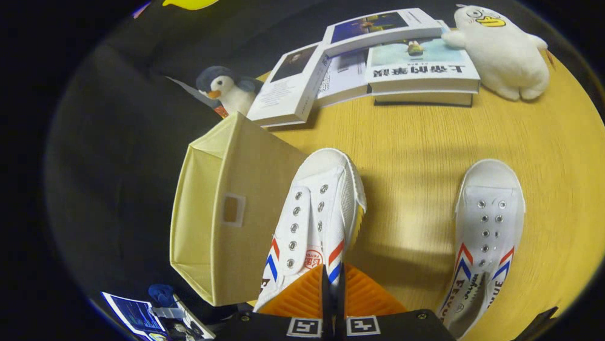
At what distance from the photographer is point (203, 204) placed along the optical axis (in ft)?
1.163

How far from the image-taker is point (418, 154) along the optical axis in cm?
24.4

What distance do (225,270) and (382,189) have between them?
23.5 cm

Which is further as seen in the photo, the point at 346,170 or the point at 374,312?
the point at 346,170

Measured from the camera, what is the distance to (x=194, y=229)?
0.324m

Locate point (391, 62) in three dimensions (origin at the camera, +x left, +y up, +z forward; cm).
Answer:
(-12.7, 19.7, 24.2)

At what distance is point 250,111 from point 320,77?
17.9 cm

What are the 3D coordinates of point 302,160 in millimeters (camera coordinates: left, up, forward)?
(0, 19, 329)

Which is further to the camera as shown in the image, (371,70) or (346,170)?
(371,70)

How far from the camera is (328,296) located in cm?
8.8

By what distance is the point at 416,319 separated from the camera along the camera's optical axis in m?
0.048

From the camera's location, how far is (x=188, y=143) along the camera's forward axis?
918mm

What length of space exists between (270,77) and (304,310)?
0.539 meters

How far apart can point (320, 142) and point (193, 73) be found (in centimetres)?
82.0

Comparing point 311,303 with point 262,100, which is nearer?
point 311,303

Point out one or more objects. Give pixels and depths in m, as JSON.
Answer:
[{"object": "open storage box", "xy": [225, 215], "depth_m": 0.199}]

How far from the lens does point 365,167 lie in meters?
0.289

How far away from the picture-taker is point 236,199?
0.214 m
